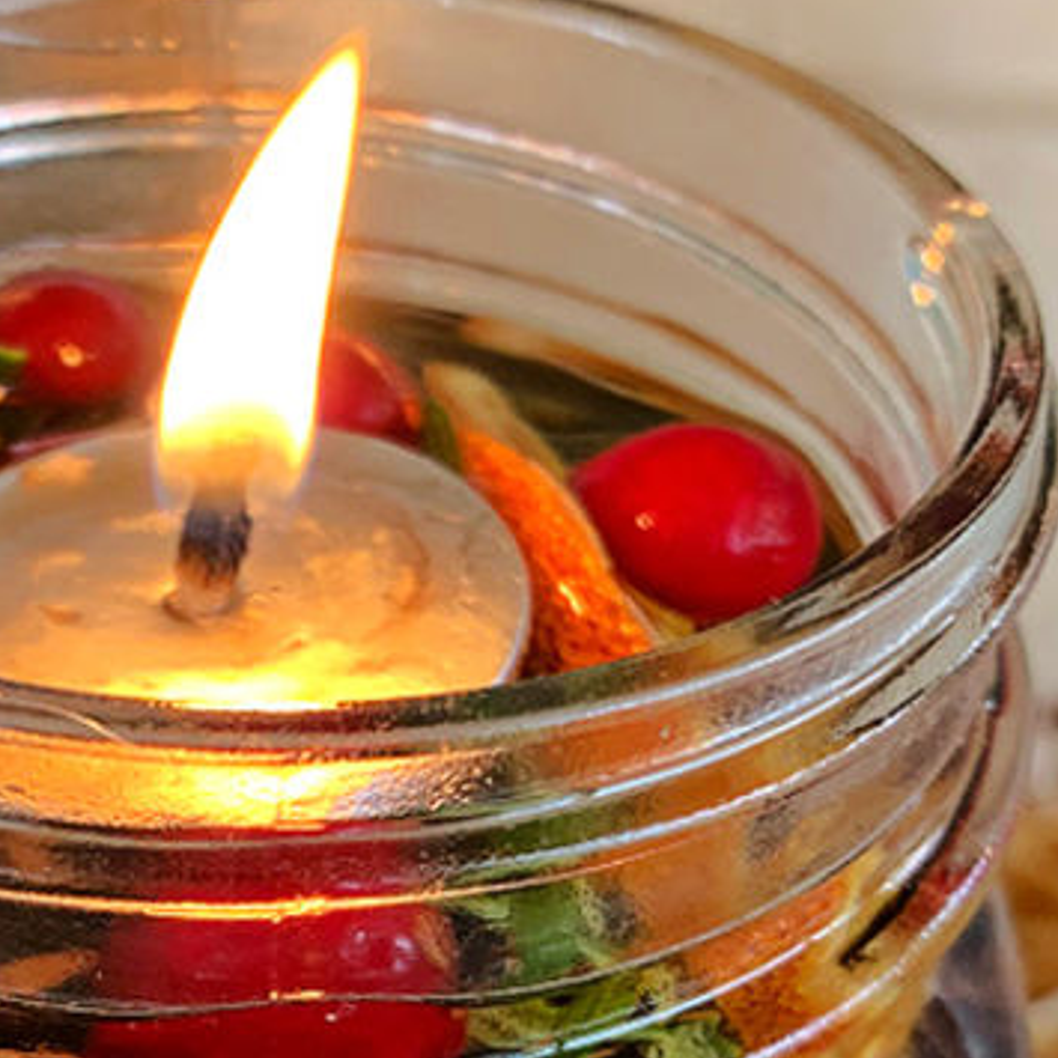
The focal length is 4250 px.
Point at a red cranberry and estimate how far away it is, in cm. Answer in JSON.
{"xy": [278, 1005], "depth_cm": 23.0}
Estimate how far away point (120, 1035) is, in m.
0.23
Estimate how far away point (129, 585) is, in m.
0.26
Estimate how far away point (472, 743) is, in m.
0.22
